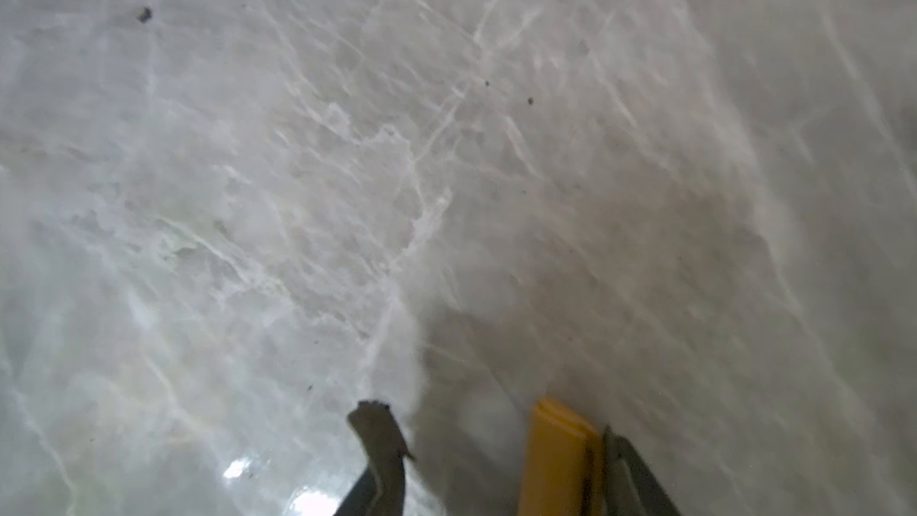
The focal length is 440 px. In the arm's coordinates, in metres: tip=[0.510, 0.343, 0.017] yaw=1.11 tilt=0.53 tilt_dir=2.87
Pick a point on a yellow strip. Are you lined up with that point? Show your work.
Yellow strip: pixel (552, 502)
Spot straight below the gripper: (499, 452)
Error right in the picture ≈ 0.013 m
Error up in the picture ≈ -0.007 m
Picture right, in the arm's axes = (cos(yaw), sin(yaw)) = (cos(1.11), sin(1.11)) = (0.445, 0.896)
Picture up, in the arm's axes = (-sin(yaw), cos(yaw)) = (-0.896, 0.445)
Move = error right * picture right + error up * picture up = 0.013 * (0.445, 0.896) + (-0.007) * (-0.896, 0.445) = (0.012, 0.009) m
Goal = tip + move = (0.510, 0.343) + (0.012, 0.009) = (0.522, 0.352) m
Length of the move = sqrt(0.012^2 + 0.009^2) = 0.015 m
Lined up (within 0.02 m)? 0.015 < 0.02, so yes
